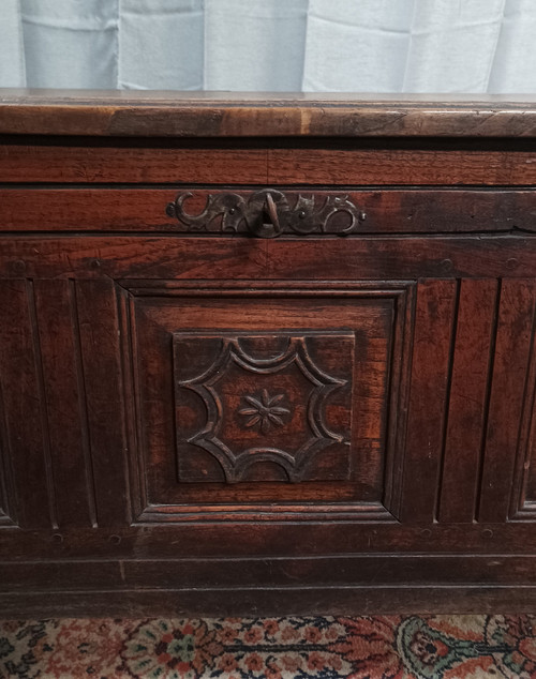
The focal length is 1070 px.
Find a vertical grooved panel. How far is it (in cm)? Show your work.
Position in the image: (103, 397)
Opposite edges: (94, 282), (114, 524)
Apparent size = √((114 - 94)² + (524 - 282)²) = 243 px
True size ≈ 27.6 cm
Distance from the camera = focal length × true size / apparent size = 1070 × 27.6 / 243 = 121.5 cm
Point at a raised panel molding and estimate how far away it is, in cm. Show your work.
Position in the image: (263, 406)
Opposite edges: (128, 402), (406, 395)
Apparent size = √((406 - 128)² + (402 - 395)²) = 278 px
True size ≈ 31.8 cm
Distance from the camera = focal length × true size / apparent size = 1070 × 31.8 / 278 = 122.4 cm
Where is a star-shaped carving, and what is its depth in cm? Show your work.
Position in the image: (264, 411)
Opposite edges: (240, 413), (287, 408)
Apparent size = √((287 - 240)² + (413 - 408)²) = 47 px
True size ≈ 5.4 cm
Distance from the camera = focal length × true size / apparent size = 1070 × 5.4 / 47 = 122.9 cm
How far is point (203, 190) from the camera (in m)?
1.15
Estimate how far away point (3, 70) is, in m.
1.47
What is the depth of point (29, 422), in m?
1.22
